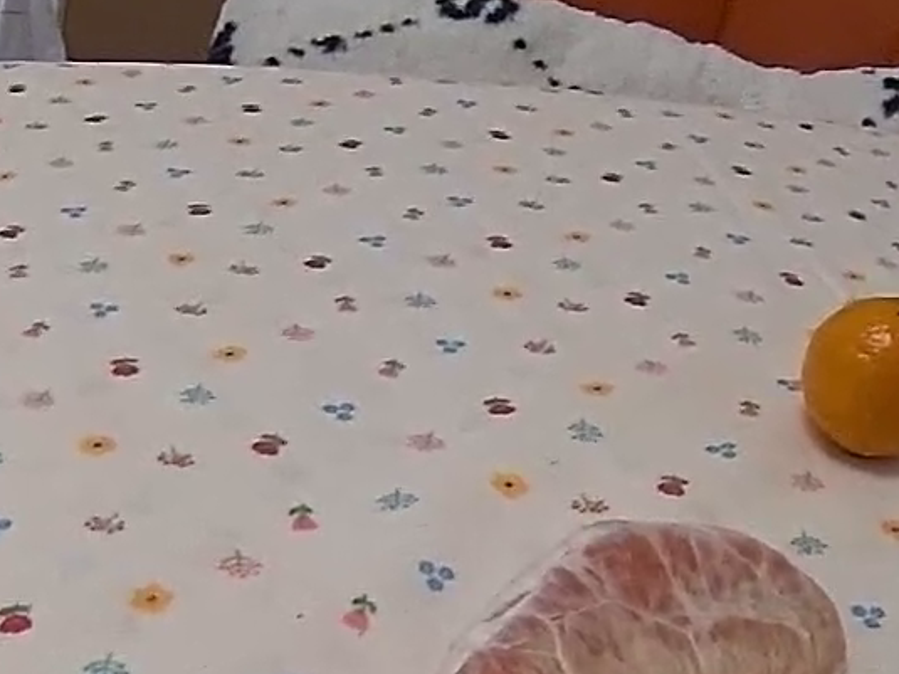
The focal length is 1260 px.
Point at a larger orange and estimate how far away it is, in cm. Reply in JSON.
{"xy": [883, 373], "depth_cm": 28.4}
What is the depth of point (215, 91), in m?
0.43
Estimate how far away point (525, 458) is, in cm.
27.6
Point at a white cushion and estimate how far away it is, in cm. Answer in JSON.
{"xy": [610, 42], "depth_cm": 72.6}
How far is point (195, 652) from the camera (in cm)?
21.0
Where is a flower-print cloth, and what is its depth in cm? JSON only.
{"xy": [105, 379], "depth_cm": 27.1}
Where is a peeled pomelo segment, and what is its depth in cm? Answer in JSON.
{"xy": [659, 621], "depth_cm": 21.7}
